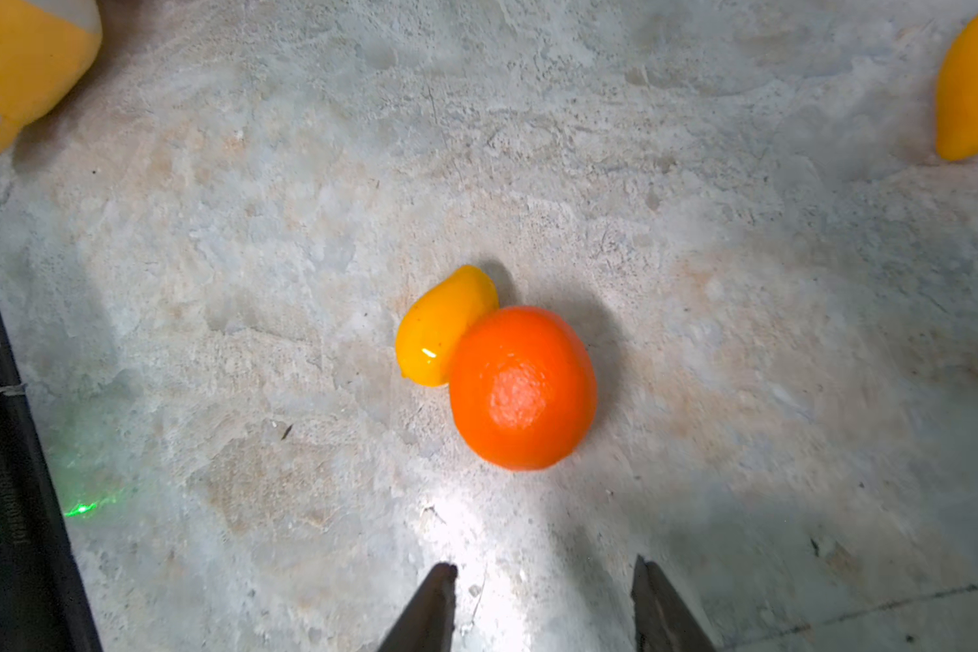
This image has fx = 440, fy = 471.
(1) In the left-right direction, how far is the tangerine at <521, 366> from the fingers? Answer in metres. Answer in a sentence.
Solution: Taken left-right from the claw, the tangerine at <521, 366> is located 0.004 metres to the left.
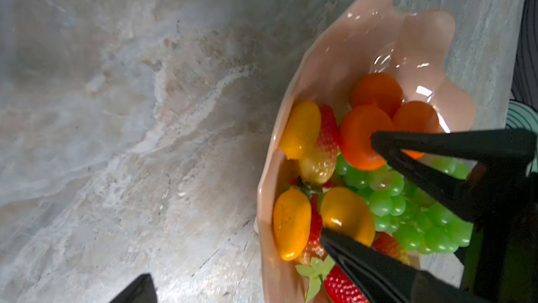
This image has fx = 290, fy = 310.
(2) In the left-right direction, how far is the shell-shaped peach-pink fruit bowl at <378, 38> from the fingers? Answer in metres. Answer in a sentence.
Solution: Taken left-right from the claw, the shell-shaped peach-pink fruit bowl is located 0.072 metres to the right.
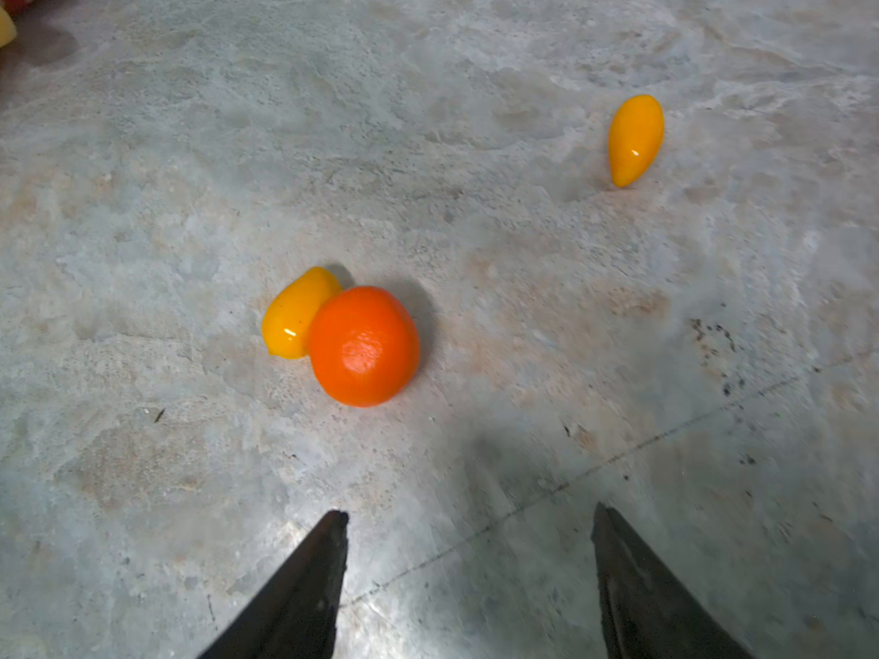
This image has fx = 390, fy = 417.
(3) In the left-right direction, how far is the tangerine at <362, 344> from the fingers? Answer in metres. Answer in a sentence.
Solution: Taken left-right from the claw, the tangerine at <362, 344> is located 0.037 metres to the left.
